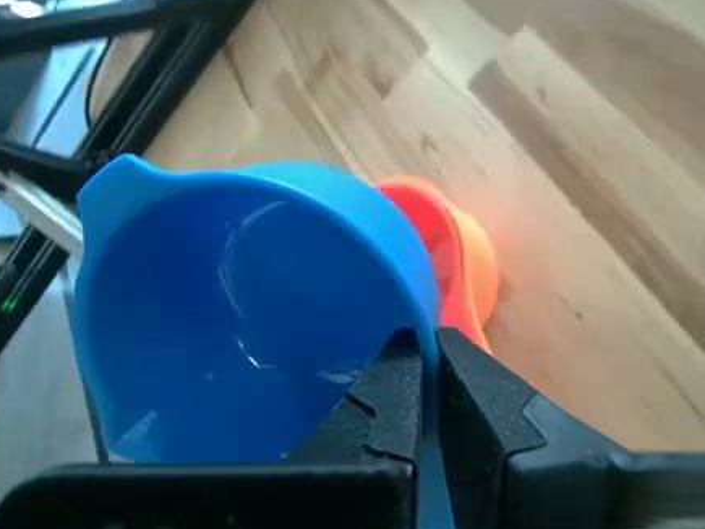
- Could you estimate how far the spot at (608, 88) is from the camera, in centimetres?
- approximately 24.7cm
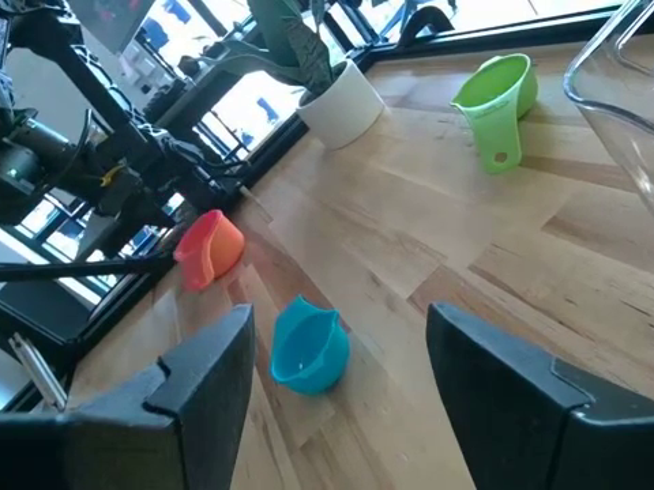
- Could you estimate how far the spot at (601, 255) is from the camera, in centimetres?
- approximately 25.1cm
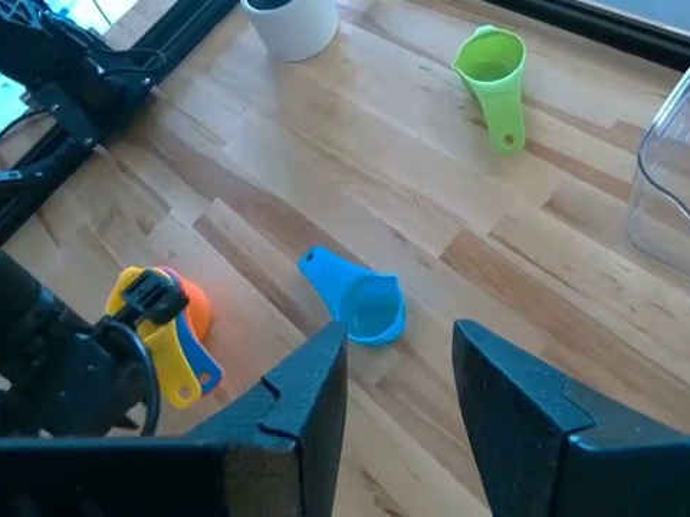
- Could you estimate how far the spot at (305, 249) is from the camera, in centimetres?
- approximately 47.2cm
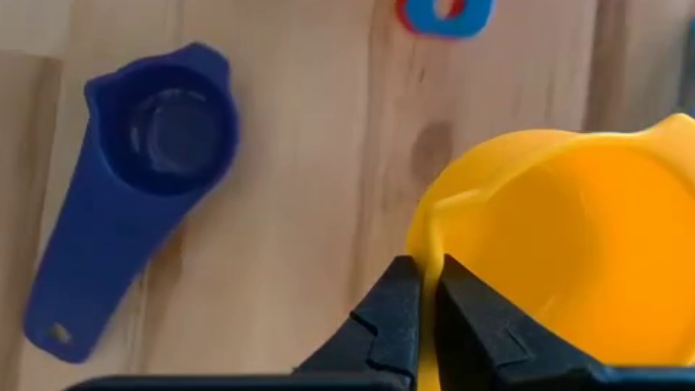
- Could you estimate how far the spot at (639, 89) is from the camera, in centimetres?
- approximately 20.1cm
